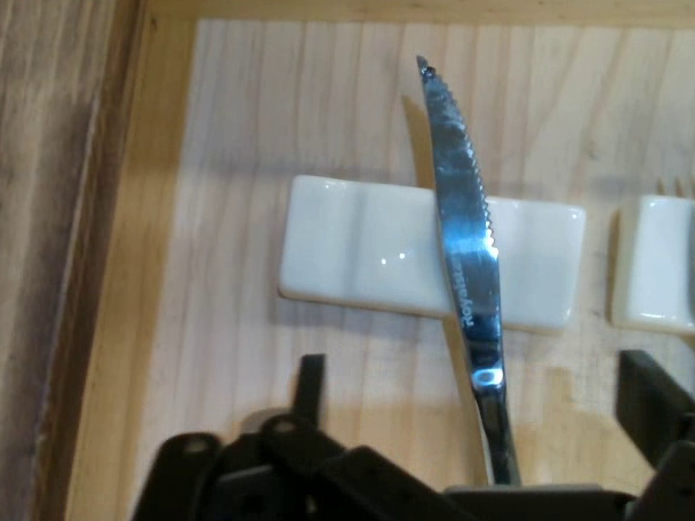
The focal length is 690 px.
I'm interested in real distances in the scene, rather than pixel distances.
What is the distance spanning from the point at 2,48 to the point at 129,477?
0.160 meters

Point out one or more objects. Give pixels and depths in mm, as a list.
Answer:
- knife (464, 233): 239 mm

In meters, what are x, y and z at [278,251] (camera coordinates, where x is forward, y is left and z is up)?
(0.269, 0.027, 0.003)

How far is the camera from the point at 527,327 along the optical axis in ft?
0.789

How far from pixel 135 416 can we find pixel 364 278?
104 mm

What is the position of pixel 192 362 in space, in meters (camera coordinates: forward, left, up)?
(0.266, 0.060, -0.039)

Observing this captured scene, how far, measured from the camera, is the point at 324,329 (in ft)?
0.858

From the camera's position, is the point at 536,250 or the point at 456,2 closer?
the point at 536,250

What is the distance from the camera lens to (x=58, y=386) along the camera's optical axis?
0.525 feet

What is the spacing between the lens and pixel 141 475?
0.857 ft

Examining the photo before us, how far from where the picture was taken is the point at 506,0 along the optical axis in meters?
0.259

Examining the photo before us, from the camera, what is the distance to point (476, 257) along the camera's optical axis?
0.237 m

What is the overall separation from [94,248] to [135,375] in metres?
0.110

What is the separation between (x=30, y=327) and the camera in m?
0.160

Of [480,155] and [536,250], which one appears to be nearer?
[536,250]

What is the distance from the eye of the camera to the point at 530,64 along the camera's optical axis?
0.881 ft

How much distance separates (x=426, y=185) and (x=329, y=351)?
0.074 meters
